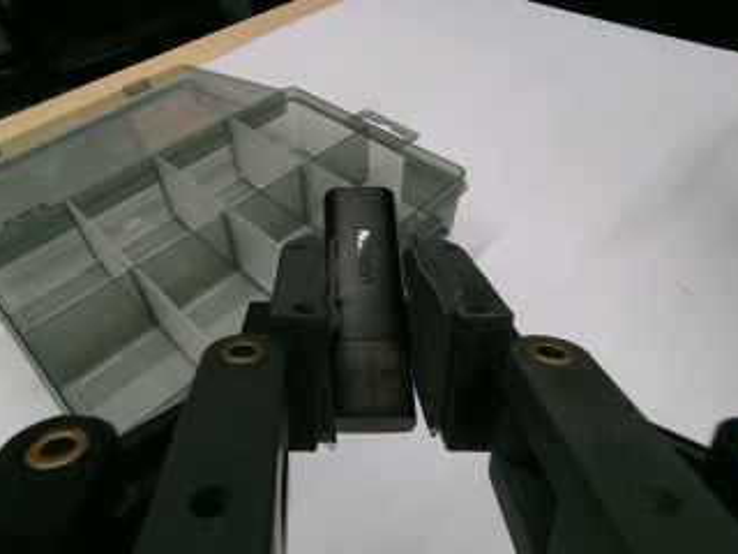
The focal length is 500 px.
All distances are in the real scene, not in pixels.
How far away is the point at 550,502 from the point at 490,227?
0.22m

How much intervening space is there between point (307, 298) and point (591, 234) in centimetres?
23.4

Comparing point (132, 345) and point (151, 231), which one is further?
point (151, 231)

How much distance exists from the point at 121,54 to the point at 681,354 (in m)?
1.11

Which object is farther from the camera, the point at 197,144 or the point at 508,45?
the point at 508,45

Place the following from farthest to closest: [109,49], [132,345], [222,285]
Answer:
[109,49] → [222,285] → [132,345]

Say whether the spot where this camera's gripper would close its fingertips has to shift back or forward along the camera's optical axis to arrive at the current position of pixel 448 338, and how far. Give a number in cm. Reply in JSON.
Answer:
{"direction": "back", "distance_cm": 3.4}

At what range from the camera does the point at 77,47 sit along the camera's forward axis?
3.157 ft

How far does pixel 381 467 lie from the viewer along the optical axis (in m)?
0.19

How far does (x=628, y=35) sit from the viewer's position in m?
0.44

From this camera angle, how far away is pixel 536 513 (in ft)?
0.23

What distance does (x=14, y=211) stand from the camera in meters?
0.27

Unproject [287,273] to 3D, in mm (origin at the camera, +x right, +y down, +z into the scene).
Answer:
(-15, -1, 90)

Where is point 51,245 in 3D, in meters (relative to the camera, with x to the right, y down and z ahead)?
(-0.154, -0.015, 0.232)

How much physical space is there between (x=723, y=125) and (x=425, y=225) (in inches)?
9.93

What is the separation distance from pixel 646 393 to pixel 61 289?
0.893ft

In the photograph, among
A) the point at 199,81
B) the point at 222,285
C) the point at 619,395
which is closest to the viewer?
the point at 619,395

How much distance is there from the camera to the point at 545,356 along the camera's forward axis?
0.242ft

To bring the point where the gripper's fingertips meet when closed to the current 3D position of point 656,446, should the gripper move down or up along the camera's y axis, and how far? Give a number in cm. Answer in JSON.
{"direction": "down", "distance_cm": 1.7}

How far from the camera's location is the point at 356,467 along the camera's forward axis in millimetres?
188

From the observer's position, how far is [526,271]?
0.26m

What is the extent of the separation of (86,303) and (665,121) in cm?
36.8

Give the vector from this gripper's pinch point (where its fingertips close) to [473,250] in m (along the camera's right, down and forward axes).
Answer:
(0.052, -0.016, 0.153)

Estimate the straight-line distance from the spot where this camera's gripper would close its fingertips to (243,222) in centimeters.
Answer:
12.2

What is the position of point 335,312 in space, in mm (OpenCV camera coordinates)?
(-7, 7, 97)

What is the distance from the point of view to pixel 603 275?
0.25m
